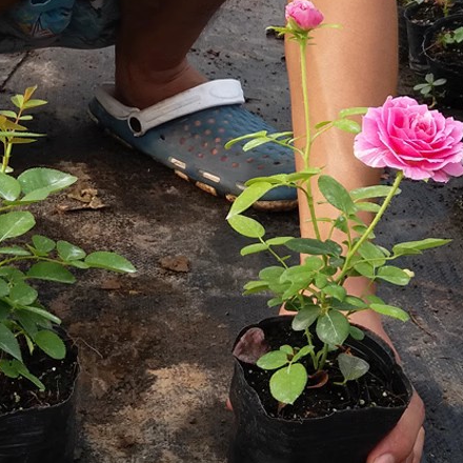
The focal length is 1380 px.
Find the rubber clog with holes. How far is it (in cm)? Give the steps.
Position in the image: (200, 138)
Endpoints: (95, 96), (295, 190)
Size in pixels = √((295 − 95)² + (190 − 96)²) = 221 px
Physical size ≈ 20.8 cm
Depth = focal length × physical size ÷ size in pixels = 1380 × 20.8 ÷ 221 = 129.9 cm
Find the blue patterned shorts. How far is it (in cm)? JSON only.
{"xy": [32, 15], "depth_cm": 121.0}
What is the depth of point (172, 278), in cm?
114.5
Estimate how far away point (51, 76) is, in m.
1.499
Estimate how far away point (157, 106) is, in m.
1.302
